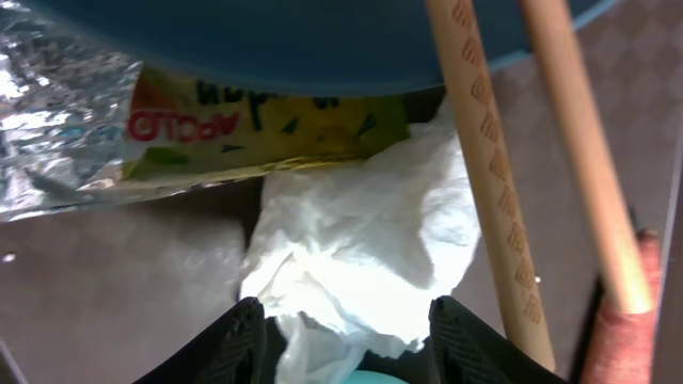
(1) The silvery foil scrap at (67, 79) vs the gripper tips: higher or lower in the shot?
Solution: higher
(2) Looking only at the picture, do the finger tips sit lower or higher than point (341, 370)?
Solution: higher
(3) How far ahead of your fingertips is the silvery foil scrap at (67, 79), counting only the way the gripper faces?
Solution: 1.9 centimeters
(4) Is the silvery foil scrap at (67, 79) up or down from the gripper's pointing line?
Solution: up
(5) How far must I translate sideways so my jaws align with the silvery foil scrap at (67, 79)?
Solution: 6.9 centimeters to the left
